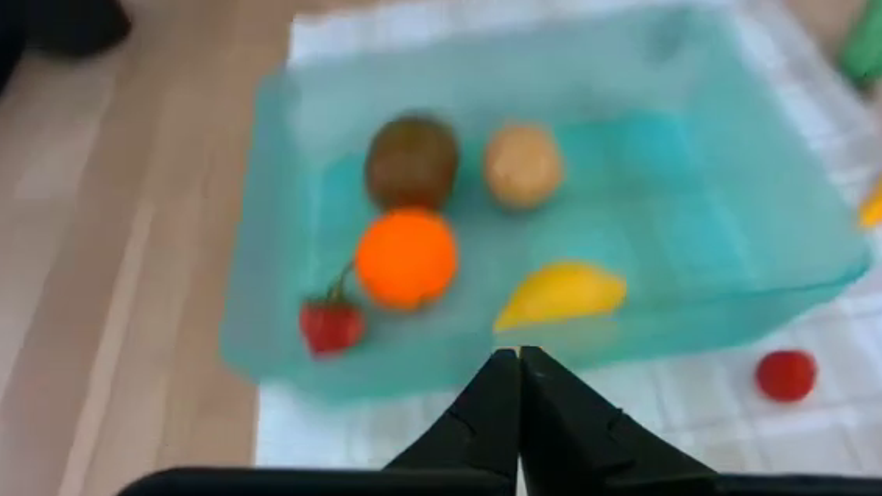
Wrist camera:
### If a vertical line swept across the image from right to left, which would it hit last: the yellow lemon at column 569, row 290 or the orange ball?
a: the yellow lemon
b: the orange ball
b

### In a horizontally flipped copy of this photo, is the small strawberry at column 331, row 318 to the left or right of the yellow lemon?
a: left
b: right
b

